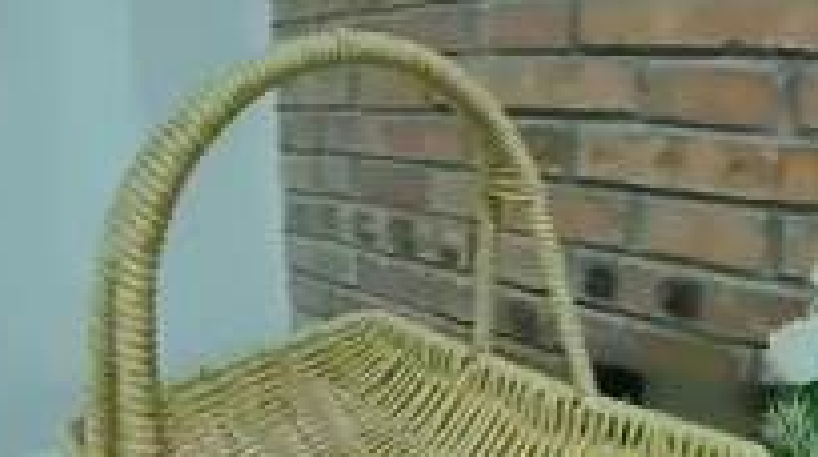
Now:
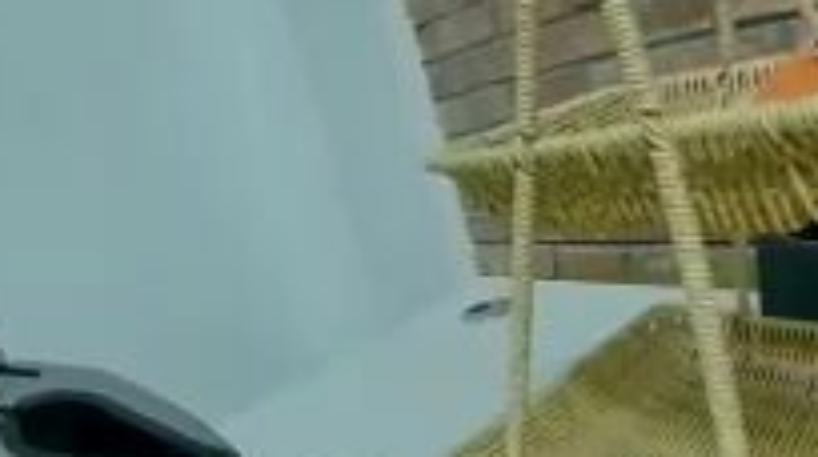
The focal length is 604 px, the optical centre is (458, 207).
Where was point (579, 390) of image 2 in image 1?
out of view
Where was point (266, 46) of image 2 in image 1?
[106, 55]
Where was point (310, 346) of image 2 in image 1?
hidden
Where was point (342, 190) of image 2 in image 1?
hidden
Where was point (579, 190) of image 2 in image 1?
out of view
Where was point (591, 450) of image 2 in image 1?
out of view
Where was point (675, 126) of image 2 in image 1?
out of view
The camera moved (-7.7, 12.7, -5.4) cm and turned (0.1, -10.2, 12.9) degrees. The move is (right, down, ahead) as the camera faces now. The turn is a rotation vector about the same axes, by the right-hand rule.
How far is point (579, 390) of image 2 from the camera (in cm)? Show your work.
In image 1: out of view, so can't triangulate
Estimated depth ≈ 36.2 cm
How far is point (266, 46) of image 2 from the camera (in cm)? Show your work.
In image 1: (106, 55)
Lens distortion: too large to triangulate
Estimated depth ≈ 82.5 cm
